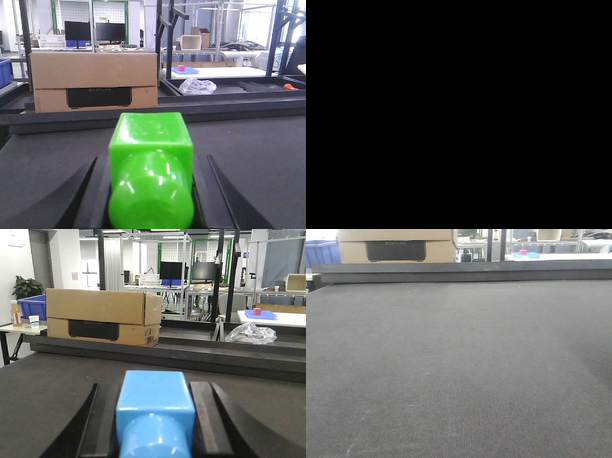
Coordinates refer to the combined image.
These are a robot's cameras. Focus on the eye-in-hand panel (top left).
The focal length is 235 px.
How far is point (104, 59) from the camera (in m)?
0.872
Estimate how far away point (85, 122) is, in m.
0.888
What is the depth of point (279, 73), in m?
2.113
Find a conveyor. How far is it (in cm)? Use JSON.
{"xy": [268, 158], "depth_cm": 70.8}
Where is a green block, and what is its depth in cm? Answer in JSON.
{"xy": [150, 135], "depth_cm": 9.0}
